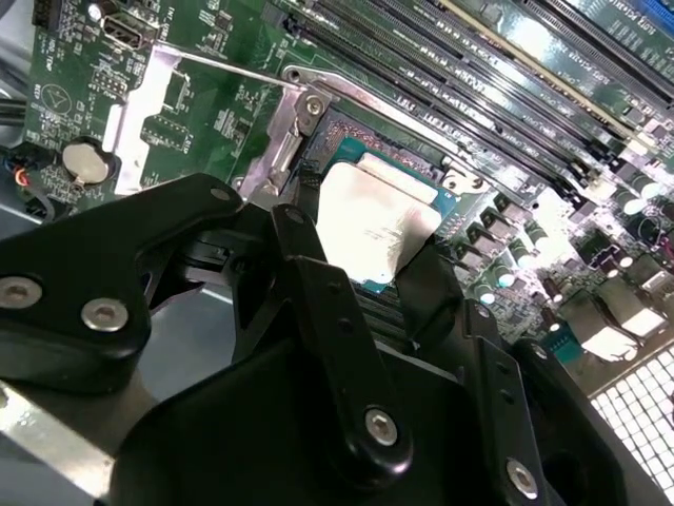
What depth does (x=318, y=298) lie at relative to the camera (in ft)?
0.262

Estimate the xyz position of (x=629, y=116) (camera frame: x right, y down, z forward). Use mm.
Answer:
(122, -56, 171)

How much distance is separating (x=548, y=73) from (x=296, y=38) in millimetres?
99

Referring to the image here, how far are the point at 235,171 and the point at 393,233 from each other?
0.086 meters

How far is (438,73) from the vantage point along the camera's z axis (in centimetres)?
16.3

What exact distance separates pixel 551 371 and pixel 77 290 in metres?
0.104

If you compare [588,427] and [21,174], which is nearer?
[588,427]

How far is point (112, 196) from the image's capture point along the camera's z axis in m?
0.203

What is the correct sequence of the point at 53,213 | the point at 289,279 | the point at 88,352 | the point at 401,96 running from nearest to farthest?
1. the point at 88,352
2. the point at 289,279
3. the point at 401,96
4. the point at 53,213

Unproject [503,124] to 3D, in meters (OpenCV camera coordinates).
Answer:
(0.070, -0.052, 0.173)

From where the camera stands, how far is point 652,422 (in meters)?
0.192

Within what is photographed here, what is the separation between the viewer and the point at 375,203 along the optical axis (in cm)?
14.1

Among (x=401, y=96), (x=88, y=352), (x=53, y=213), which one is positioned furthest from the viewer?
(x=53, y=213)

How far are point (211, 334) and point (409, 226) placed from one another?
0.119m

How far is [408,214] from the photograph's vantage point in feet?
0.469

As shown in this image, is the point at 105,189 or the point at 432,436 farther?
the point at 105,189

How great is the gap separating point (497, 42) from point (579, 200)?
7.5 centimetres

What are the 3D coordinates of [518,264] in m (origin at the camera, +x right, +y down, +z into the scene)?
(0.091, 0.007, 0.207)

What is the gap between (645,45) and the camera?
154 millimetres

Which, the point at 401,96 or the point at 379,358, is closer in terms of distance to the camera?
the point at 379,358

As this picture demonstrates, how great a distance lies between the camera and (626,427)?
200 millimetres

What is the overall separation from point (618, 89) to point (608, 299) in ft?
0.349

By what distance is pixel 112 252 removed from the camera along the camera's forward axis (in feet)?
0.237
